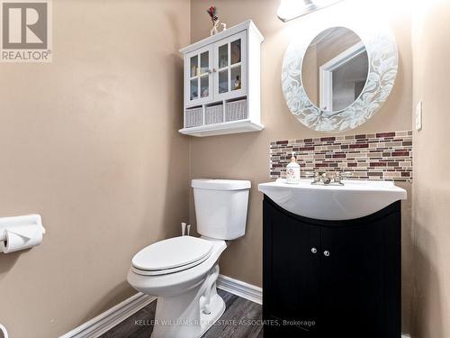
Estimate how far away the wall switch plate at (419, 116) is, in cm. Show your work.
Endpoints: (419, 101), (419, 131)
Real span ≈ 12.3 cm
Apparent span = 131 - 101 = 30 px
Focal length ≈ 210 px
Depth = focal length · real span / apparent span = 210 · 12.3 / 30 = 86.1 cm
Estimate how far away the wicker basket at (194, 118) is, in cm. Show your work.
Endpoints: (193, 107), (193, 127)
Real span ≈ 14.4 cm
Apparent span = 127 - 107 = 20 px
Depth = focal length · real span / apparent span = 210 · 14.4 / 20 = 151.2 cm
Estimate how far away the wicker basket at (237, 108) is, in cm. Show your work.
Endpoints: (236, 99), (236, 120)
Real span ≈ 13.7 cm
Apparent span = 120 - 99 = 21 px
Depth = focal length · real span / apparent span = 210 · 13.7 / 21 = 137.0 cm
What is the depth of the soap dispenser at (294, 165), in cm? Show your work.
Endpoints: (293, 151), (293, 182)
Real span ≈ 17.5 cm
Apparent span = 182 - 151 = 31 px
Depth = focal length · real span / apparent span = 210 · 17.5 / 31 = 118.5 cm
